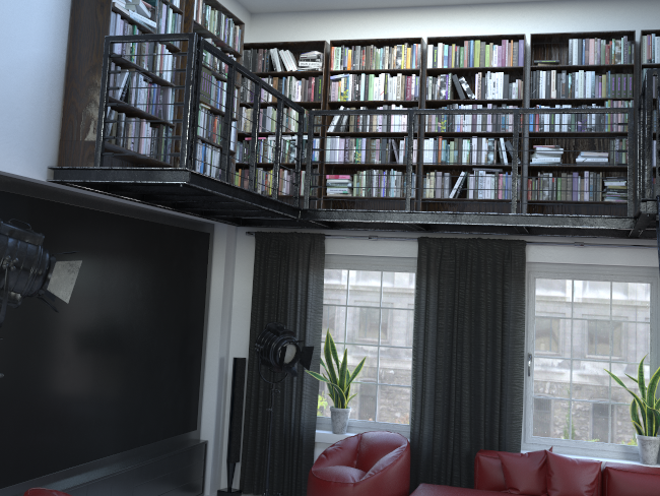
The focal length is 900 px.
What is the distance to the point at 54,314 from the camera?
5.92 m

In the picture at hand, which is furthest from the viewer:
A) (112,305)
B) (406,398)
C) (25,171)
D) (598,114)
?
(406,398)

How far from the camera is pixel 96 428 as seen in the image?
651 centimetres

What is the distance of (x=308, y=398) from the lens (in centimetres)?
815

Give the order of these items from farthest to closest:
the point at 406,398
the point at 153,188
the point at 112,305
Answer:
the point at 406,398, the point at 112,305, the point at 153,188

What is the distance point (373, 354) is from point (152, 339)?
2.09 m

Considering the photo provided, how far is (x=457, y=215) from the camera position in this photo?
23.3 ft

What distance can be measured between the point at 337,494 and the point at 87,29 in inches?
156

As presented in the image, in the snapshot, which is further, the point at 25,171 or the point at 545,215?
the point at 545,215

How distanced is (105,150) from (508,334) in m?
3.78

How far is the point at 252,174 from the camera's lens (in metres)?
6.40

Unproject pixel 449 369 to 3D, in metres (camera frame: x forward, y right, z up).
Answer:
(7.87, 1.03, -1.04)

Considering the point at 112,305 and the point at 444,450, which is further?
the point at 444,450

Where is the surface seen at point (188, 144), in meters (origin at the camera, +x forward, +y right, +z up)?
(5.34, -0.85, 0.62)

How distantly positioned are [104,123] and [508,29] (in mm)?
4085

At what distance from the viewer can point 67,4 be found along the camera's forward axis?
5.66 meters

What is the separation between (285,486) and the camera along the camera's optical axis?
26.8 feet

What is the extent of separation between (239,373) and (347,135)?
2370mm

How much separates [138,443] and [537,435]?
3.35m

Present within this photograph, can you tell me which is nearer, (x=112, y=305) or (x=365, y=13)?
(x=112, y=305)

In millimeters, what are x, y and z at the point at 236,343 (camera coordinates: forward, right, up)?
(8518, -882, -885)

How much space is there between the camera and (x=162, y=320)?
7430mm

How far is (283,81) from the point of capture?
827cm
